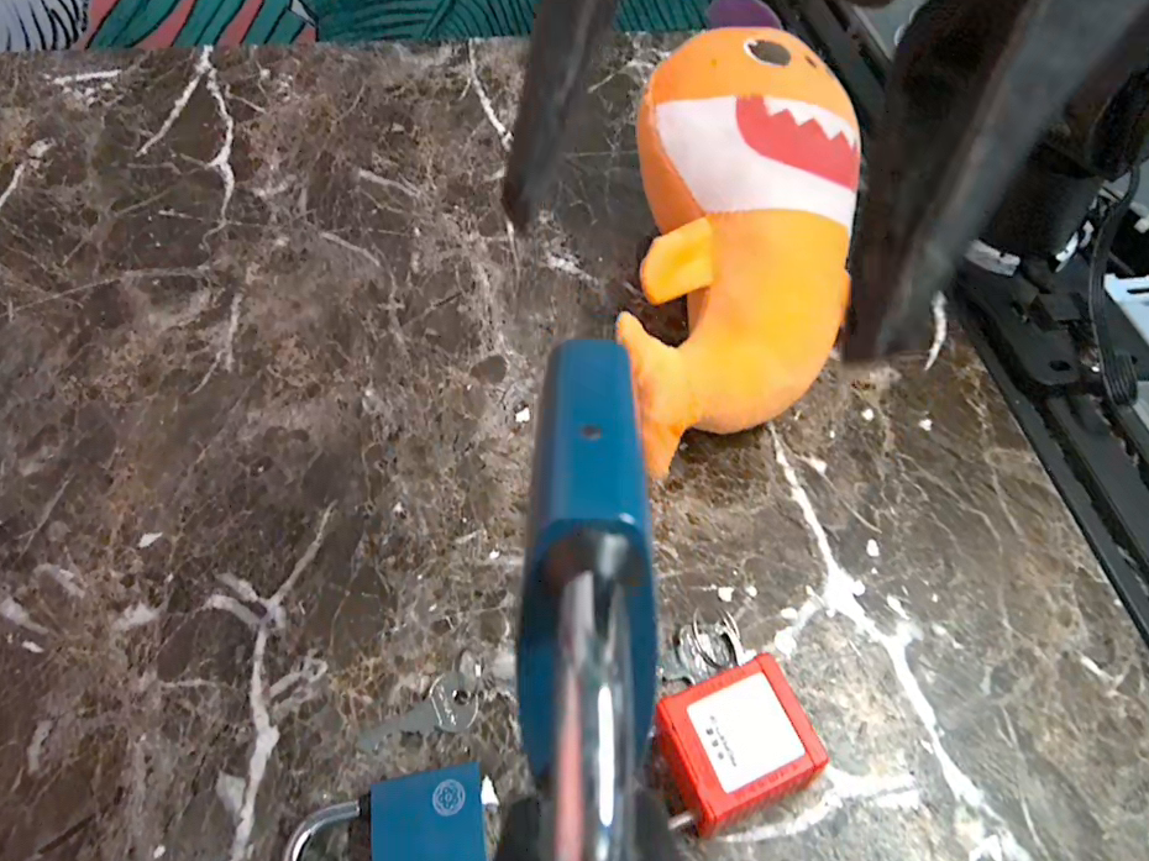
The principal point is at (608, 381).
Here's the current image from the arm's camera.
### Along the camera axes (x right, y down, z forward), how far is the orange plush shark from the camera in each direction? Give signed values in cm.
7.3, -9.6, 37.5

